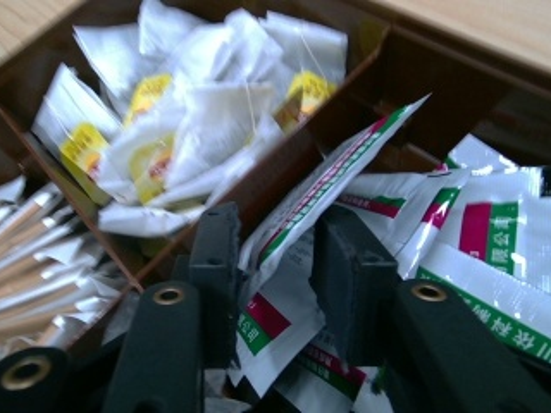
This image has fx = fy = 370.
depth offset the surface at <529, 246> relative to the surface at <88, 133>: -5.3cm
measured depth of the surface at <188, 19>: 18.9cm
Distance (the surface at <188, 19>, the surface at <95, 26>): 4.6cm
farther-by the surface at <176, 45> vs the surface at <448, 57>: 4.3cm
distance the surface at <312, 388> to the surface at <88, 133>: 13.6cm
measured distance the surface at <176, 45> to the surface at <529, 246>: 15.7cm
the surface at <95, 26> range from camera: 17.4cm
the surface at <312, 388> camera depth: 10.1cm
